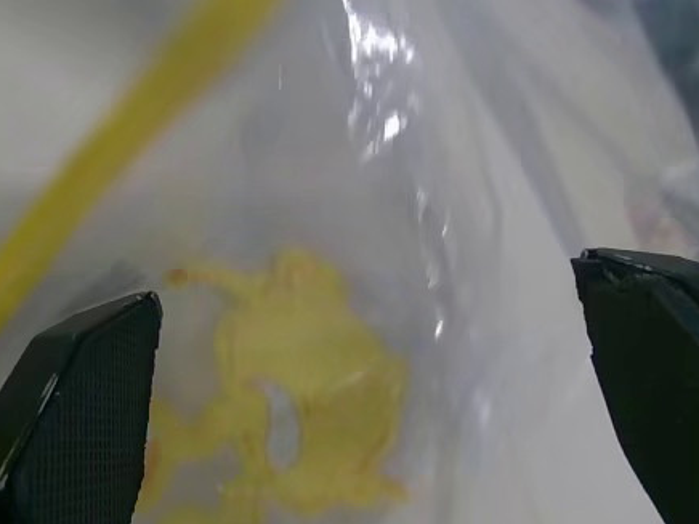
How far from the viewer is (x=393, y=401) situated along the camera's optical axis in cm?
17.1

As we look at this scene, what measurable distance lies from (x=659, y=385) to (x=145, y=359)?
7.1cm

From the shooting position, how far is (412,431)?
172 millimetres

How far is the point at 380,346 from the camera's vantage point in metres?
0.174

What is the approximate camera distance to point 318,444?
0.499 ft

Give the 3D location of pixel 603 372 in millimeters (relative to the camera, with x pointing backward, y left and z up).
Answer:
(-92, -36, -16)

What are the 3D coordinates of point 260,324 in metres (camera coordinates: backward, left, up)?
(-0.151, 0.021, -0.015)

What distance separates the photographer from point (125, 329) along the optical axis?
0.291 feet

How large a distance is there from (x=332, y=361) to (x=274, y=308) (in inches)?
0.83

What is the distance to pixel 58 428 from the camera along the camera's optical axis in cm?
6.7

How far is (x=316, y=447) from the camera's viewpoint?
0.497 feet

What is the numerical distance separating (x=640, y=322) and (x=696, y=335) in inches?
0.40

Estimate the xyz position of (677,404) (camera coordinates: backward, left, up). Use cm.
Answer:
(-7.4, -3.7, -1.6)

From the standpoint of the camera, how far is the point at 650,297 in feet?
0.256

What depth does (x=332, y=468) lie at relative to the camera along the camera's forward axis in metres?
0.153

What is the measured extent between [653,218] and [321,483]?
0.928 ft
